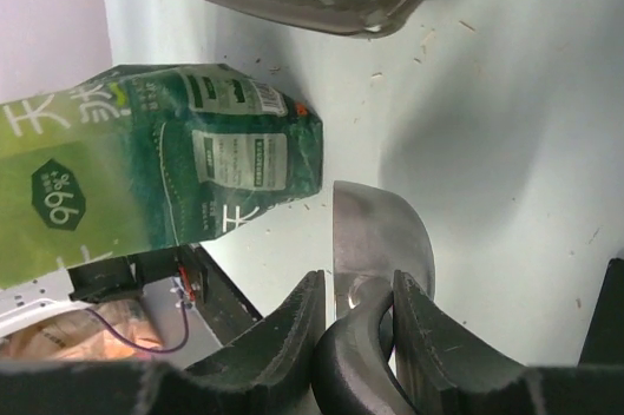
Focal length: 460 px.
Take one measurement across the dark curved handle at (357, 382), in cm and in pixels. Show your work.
Real size ~ 1.7 cm
Endpoints: (314, 393), (392, 374)
Size in pixels = sqrt((392 - 314)**2 + (393 - 374)**2) = 80 px
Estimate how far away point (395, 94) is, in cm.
29.6
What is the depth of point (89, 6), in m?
0.749
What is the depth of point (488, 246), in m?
0.270
